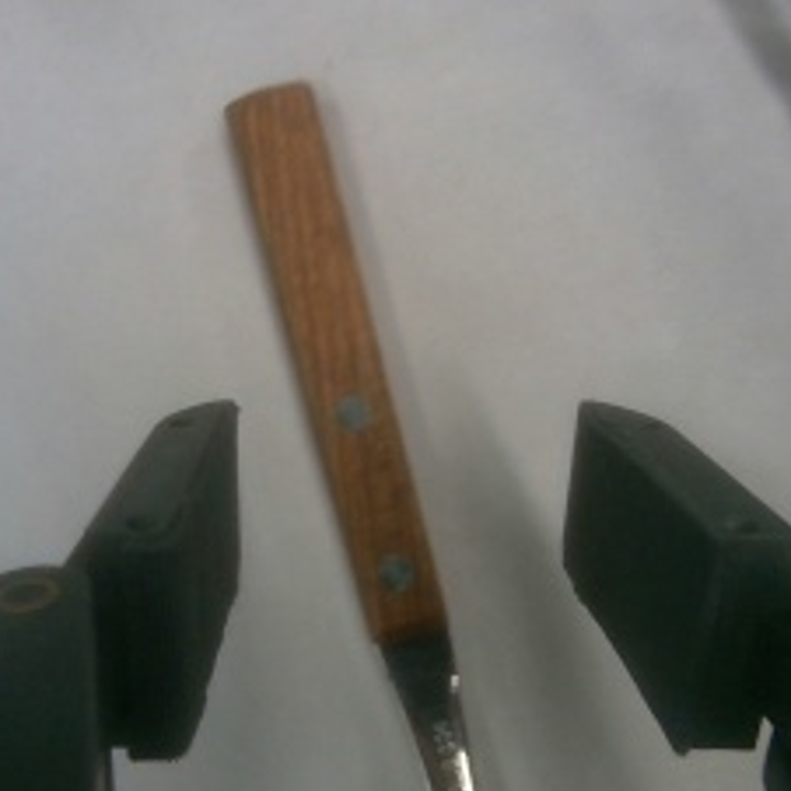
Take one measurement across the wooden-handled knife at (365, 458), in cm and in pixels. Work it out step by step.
Actual size ≈ 1.4 cm
Opposite edges: (322, 470), (403, 448)
Size in the image = √((403 − 322)² + (470 − 448)²) = 84 px
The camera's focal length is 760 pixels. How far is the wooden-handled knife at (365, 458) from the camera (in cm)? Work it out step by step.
Distance from the camera = focal length × actual size ÷ size in the image = 760 × 1.4 ÷ 84 = 12.7 cm
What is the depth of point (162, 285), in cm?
14.3
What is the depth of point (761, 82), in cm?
13.6
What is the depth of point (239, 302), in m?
0.141
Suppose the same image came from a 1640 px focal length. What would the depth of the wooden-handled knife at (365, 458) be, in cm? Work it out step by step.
Distance from the camera = focal length × actual size ÷ size in the image = 1640 × 1.4 ÷ 84 = 27.3 cm
